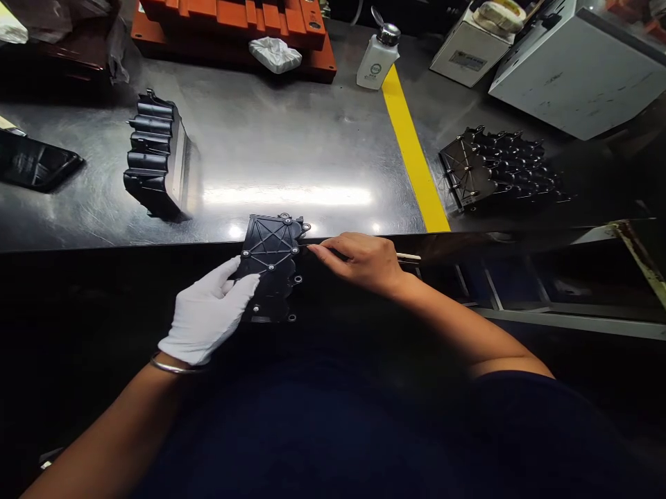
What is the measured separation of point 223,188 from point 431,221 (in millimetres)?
351

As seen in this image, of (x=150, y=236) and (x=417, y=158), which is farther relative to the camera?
(x=417, y=158)

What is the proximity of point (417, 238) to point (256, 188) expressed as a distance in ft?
2.137

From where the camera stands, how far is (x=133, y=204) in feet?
0.900

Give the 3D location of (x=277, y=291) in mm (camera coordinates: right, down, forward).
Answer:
(-66, 66, 259)

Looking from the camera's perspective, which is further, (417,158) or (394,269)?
(417,158)

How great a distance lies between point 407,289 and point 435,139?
0.441 meters

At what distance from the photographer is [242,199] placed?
1.028ft

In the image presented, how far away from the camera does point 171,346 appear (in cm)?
19.6

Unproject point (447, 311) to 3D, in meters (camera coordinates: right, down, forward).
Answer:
(0.139, 0.100, 0.271)

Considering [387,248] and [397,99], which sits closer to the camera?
[387,248]

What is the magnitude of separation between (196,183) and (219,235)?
0.445 feet

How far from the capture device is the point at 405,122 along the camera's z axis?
451mm

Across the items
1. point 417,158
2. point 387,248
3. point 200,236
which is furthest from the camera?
point 417,158

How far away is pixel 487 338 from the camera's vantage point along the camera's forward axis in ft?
0.888

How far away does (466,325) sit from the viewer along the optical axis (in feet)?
0.889

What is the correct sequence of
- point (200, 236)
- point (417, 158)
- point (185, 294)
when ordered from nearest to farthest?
point (185, 294), point (200, 236), point (417, 158)

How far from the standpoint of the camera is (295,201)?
335 millimetres

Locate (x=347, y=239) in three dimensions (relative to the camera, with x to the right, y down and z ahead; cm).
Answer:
(1.6, -1.4, 24.8)

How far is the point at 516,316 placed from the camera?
0.698 metres

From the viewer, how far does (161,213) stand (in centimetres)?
27.4

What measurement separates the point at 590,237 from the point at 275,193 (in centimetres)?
74.2

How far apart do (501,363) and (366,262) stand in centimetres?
22.1
